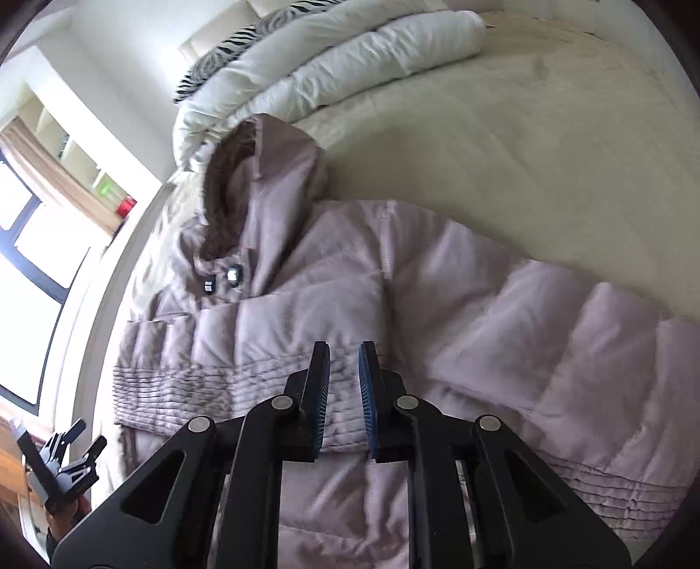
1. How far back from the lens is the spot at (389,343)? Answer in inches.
6.7 inches
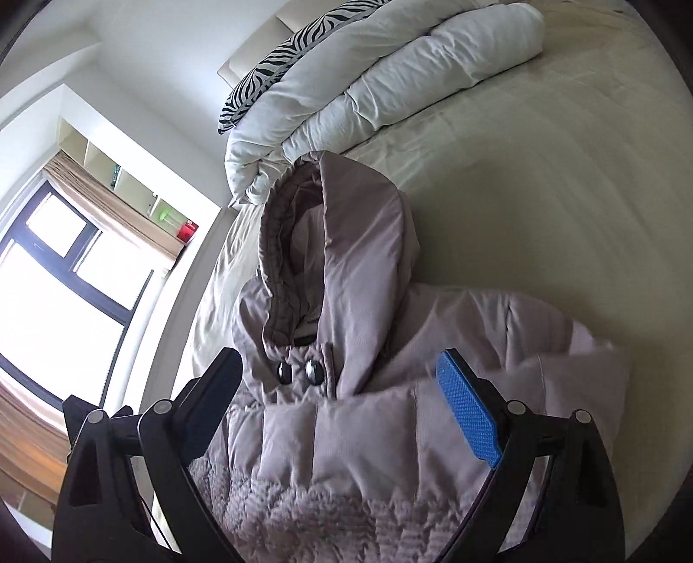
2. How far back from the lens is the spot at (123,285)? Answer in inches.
69.0 inches
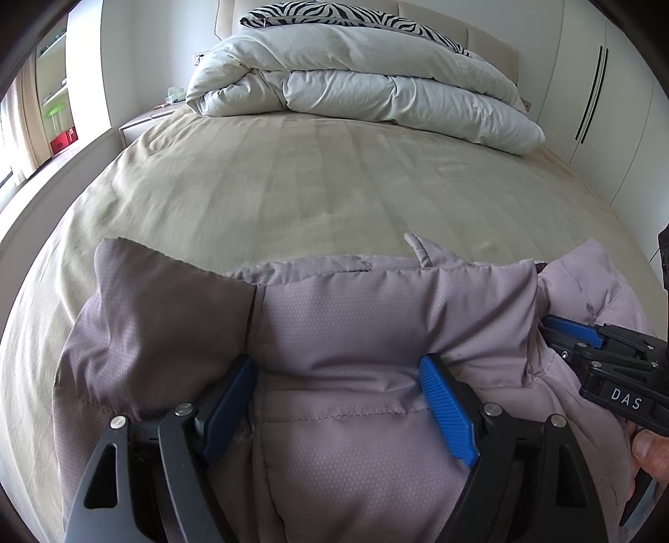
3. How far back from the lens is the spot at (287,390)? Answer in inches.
4.3 inches
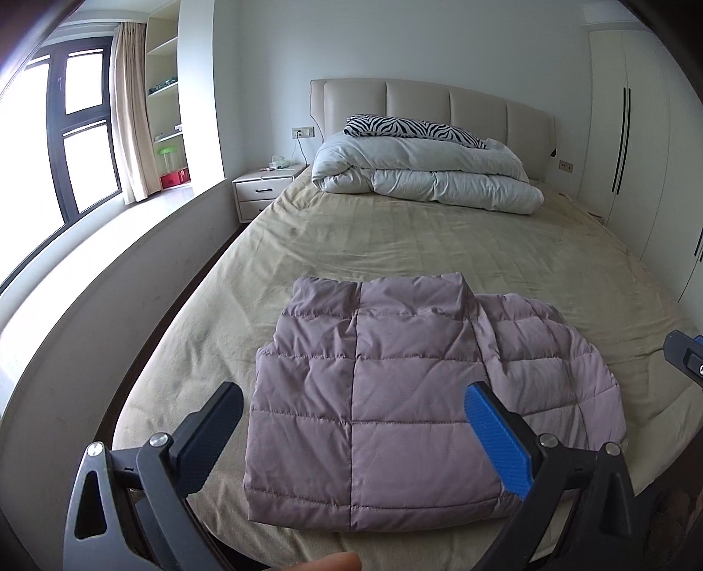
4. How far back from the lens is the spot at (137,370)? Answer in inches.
35.6 inches
